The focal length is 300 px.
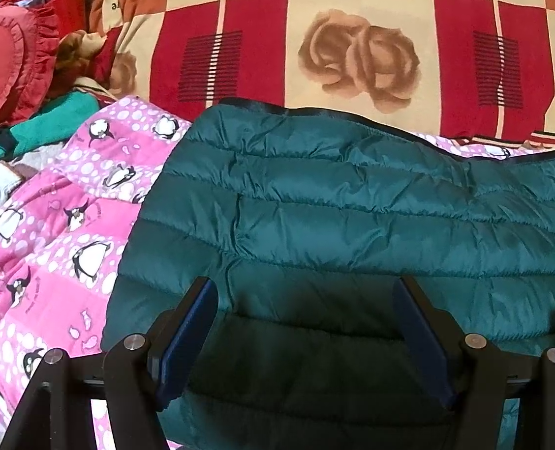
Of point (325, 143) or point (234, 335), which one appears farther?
point (325, 143)

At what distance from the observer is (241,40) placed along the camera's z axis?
47.0 cm

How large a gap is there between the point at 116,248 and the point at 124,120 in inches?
10.54

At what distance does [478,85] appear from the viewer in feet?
1.29

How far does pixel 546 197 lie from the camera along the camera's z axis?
19.5cm

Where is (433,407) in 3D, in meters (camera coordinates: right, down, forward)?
(0.071, 0.089, 0.110)

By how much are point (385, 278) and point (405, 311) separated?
0.210 ft

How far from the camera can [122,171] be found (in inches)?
15.22

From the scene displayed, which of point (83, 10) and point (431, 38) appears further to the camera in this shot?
point (83, 10)

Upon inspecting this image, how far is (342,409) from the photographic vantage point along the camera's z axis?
0.392 ft

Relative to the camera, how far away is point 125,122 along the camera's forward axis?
44.3 centimetres

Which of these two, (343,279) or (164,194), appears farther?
(164,194)

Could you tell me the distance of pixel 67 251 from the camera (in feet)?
0.95

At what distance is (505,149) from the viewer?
0.40 m

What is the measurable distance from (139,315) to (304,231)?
10.9 cm

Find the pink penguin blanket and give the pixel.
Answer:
(33, 245)

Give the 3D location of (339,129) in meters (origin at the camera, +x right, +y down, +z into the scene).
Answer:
(0.047, -0.074, 0.222)

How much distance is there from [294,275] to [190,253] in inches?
2.51
